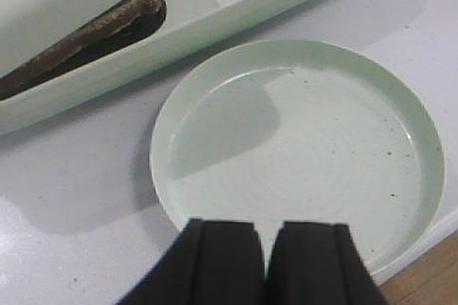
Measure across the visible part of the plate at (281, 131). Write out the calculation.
True size: about 18.3 cm
Opposite edges: (157, 120), (443, 176)
Size in the image = sqrt((443 - 157)^2 + (176 - 120)^2) = 291 px
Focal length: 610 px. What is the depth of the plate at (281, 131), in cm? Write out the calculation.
Depth = focal length * true size / size in the image = 610 * 18.3 / 291 = 38.4 cm
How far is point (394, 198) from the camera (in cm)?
38.5
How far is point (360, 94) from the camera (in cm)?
43.2
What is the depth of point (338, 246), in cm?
10.5
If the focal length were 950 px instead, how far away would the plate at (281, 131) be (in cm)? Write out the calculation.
Depth = focal length * true size / size in the image = 950 * 18.3 / 291 = 59.7 cm
